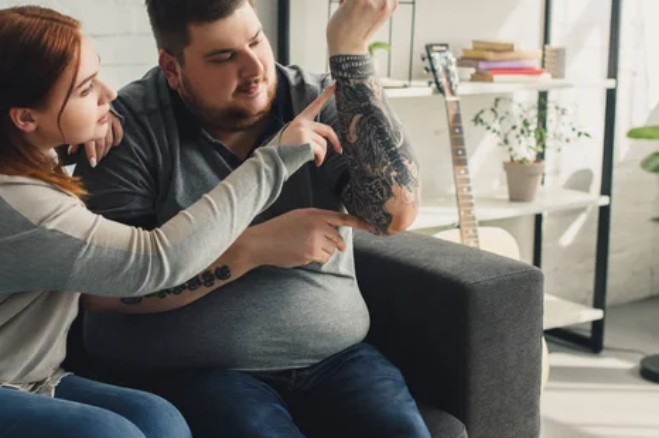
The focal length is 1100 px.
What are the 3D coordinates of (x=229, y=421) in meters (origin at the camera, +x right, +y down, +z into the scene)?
(-0.15, 0.31, 1.65)

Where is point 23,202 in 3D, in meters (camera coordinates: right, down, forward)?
(-0.41, -0.02, 1.48)

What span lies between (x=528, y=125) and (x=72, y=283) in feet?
7.36

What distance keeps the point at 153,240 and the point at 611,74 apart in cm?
222

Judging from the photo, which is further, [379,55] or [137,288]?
[379,55]

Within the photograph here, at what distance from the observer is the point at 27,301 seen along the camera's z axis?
5.20 feet

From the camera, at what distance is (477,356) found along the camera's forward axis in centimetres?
194

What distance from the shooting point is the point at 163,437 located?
1.57m

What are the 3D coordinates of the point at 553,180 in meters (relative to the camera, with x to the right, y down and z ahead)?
(0.77, -0.13, 3.76)

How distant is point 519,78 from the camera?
3219 mm

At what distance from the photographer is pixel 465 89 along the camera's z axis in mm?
3067

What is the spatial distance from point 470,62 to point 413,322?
1.37m

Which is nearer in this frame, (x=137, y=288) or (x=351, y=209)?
(x=137, y=288)

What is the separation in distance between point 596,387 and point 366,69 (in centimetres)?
174

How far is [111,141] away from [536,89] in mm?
1847

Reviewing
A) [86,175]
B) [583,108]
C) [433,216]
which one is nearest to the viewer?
[86,175]

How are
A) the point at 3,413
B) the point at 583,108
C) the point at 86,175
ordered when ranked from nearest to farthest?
the point at 3,413
the point at 86,175
the point at 583,108

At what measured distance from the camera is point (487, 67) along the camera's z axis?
3.16 m

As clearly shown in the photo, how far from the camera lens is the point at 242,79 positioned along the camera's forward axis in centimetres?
180

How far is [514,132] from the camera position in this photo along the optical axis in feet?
11.8

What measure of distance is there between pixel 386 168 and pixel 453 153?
3.83 feet

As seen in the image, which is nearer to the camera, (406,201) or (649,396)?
(406,201)

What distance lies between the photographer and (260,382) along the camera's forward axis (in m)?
1.79
